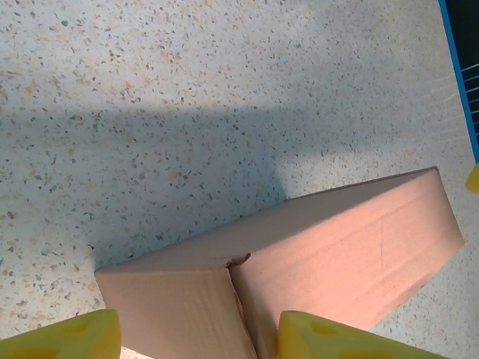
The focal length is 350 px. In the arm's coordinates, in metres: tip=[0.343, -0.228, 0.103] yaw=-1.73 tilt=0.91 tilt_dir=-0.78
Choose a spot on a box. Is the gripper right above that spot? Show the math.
Box: pixel (336, 256)
Spot straight below the gripper: (85, 306)
Gap right in the image: about 0.049 m
Gap up in the image: about 0.020 m
Image right, in the arm's axes = (cos(yaw), sin(yaw)) = (cos(-1.73), sin(-1.73)) = (-0.159, -0.987)
Image up, in the arm's axes = (-sin(yaw), cos(yaw)) = (0.987, -0.159)
Move = gap right * image right + gap up * image up = 0.049 * (-0.159, -0.987) + 0.020 * (0.987, -0.159) = (0.012, -0.052) m
Goal = tip + move = (0.343, -0.228) + (0.012, -0.052) = (0.355, -0.280) m
Length of the move = sqrt(0.012^2 + (-0.052)^2) = 0.053 m
Lined up (within 0.02 m)? 0.053 >= 0.02, so no
